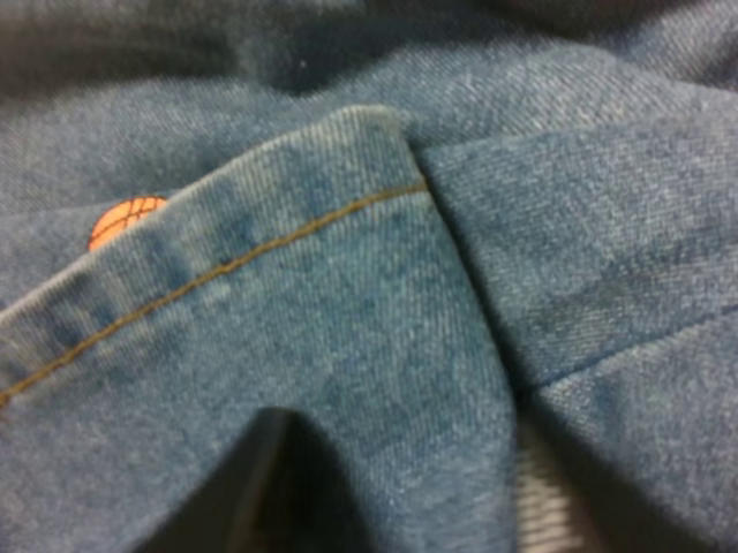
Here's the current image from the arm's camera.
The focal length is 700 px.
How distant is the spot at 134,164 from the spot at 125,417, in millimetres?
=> Straight line: 44 mm.
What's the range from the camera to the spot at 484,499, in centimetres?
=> About 10.4 cm from the camera.
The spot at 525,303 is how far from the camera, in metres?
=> It's about 0.104 m away.
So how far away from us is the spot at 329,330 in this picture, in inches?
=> It's roughly 4.3 in from the lens.
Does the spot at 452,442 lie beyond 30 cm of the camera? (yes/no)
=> No.
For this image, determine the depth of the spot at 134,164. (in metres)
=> The camera is 0.123 m from the spot at 134,164.
